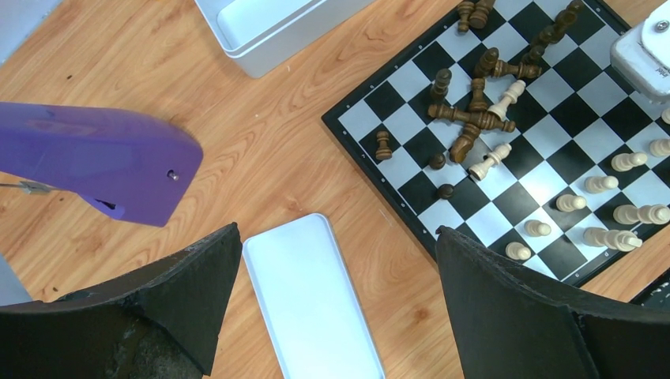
Of the point at 84,212 and the point at 590,95, the lower depth value goes to the point at 590,95.
The point at 80,20 appears at a camera distance of 0.437 m.
The camera sees the point at 256,20 at a depth of 0.396 m.
